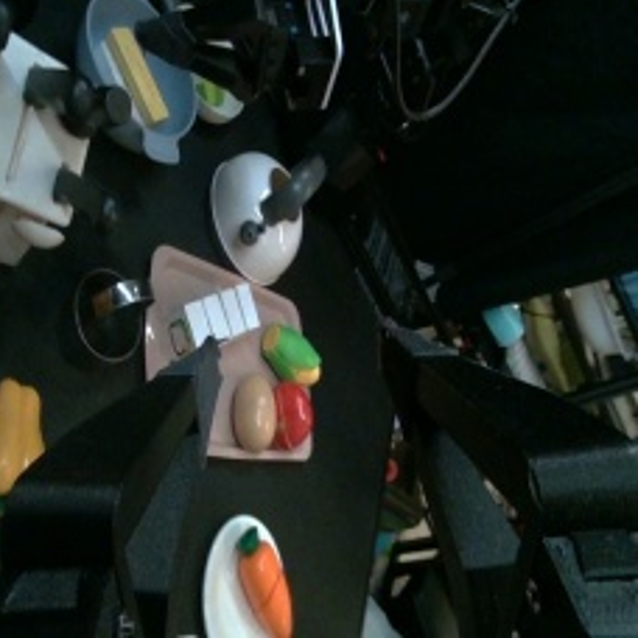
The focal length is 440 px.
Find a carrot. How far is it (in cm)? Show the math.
Position in the image: (264, 580)
Edge pixels: (244, 590), (284, 577)
Span in pixels = sqrt((284 - 244)**2 + (590 - 577)**2) = 42 px
Actual span ~ 3.5 cm
Depth = focal length * actual span / span in pixels = 440 * 3.5 / 42 = 36.7 cm
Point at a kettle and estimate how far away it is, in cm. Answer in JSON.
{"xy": [256, 202], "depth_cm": 47.5}
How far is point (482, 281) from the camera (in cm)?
85.7
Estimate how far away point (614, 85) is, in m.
0.662
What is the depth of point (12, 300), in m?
0.315
